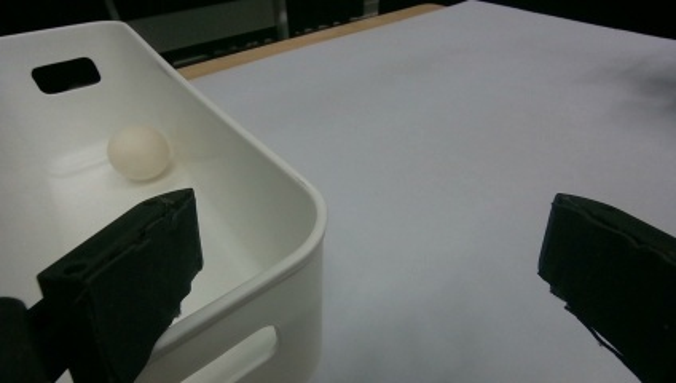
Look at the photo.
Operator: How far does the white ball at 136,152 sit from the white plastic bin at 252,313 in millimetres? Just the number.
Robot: 216
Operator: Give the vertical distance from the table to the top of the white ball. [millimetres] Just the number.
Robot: 30
